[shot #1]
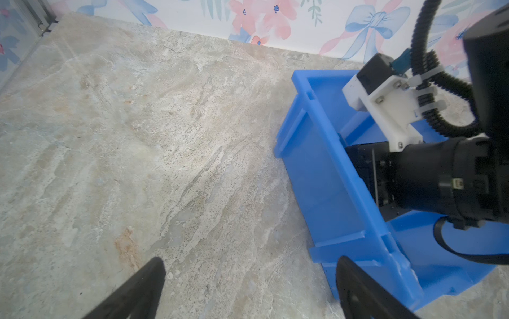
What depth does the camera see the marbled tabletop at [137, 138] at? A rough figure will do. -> 25 cm
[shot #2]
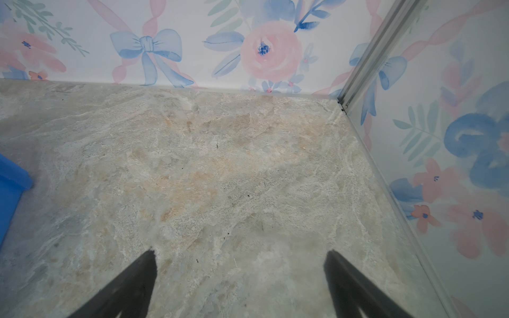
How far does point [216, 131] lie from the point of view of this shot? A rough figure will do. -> 36 cm
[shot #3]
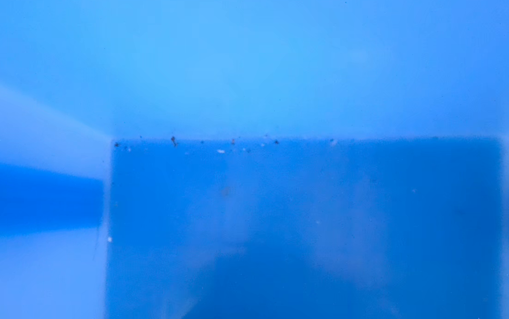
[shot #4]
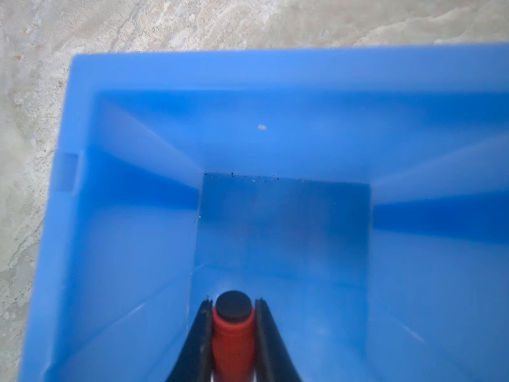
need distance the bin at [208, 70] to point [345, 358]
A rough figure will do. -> 19 cm
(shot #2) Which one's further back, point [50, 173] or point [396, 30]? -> Point [396, 30]
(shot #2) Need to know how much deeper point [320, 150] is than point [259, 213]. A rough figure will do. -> 8 cm
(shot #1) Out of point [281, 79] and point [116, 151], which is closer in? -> Point [116, 151]
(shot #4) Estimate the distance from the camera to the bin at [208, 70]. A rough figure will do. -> 7 cm
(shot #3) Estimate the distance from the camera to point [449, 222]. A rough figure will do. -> 10 cm
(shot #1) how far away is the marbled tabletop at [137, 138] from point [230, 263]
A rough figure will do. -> 20 cm
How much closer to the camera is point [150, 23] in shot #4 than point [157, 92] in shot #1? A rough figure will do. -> 9 cm
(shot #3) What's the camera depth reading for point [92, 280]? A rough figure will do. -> 10 cm
